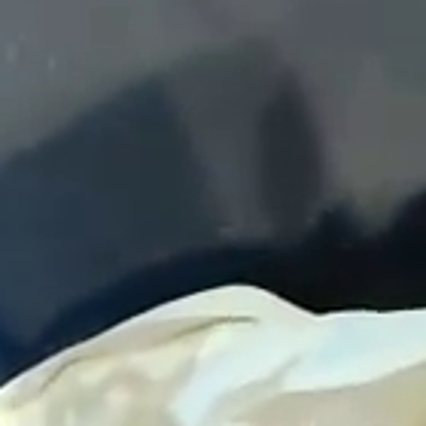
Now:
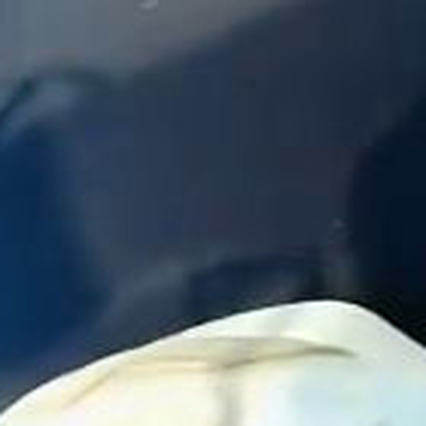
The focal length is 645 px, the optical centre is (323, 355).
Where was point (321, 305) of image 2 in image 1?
[222, 290]
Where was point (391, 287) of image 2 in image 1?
[274, 275]
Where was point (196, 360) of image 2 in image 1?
[135, 341]
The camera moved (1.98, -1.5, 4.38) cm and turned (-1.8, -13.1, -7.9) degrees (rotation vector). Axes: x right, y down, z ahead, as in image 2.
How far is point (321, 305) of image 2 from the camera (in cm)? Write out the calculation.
In image 1: (222, 290)
Lens distortion: small
Without the rotation = (222, 290) rotated by (1.8, 13.1, 7.9) degrees = (381, 267)
Shift in x = 381 - 321 = 60 px
Pixels from centre = 381 - 323 = 58 px
Depth = (focal length * move right - pixels from centre * move ahead) / shift = (645 * 1.98 - 58 * 4.38) / 60 = (1277.1 - 254.04) / 60 = 1023.06 / 60 = 17.1 cm
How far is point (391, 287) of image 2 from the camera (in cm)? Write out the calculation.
In image 1: (274, 275)
Lens distortion: small
Without the rotation = (274, 275) rotated by (1.8, 13.1, 7.9) degrees = (435, 258)
Shift in x = 435 - 391 = 44 px
Pixels from centre = 435 - 323 = 112 px
Depth = (focal length * move right - pixels from centre * move ahead) / shift = (645 * 1.98 - 112 * 4.38) / 44 = (1277.1 - 490.56) / 44 = 786.54 / 44 = 17.9 cm
